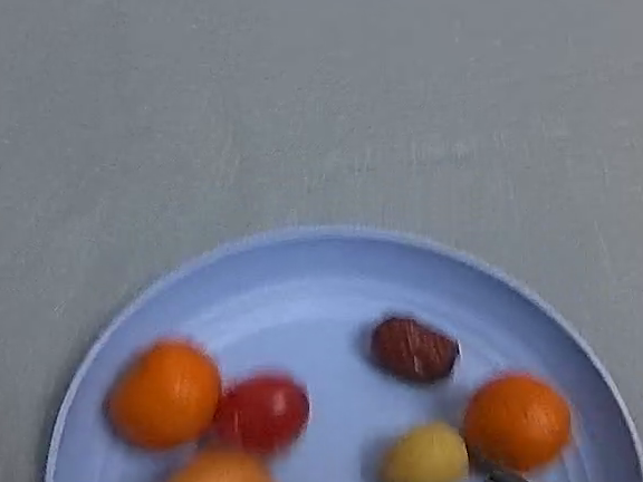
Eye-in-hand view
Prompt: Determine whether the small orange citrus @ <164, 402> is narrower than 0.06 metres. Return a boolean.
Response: true

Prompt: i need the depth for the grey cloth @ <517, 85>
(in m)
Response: Roughly 0.393 metres from the viewpoint.

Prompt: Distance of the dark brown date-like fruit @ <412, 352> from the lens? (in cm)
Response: The depth is 28.5 centimetres.

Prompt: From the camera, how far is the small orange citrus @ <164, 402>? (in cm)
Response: Roughly 25.6 centimetres from the viewpoint.

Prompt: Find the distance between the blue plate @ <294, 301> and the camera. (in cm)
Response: 30.4 centimetres.

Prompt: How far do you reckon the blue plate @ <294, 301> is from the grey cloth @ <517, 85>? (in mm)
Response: Roughly 186 millimetres in a straight line.

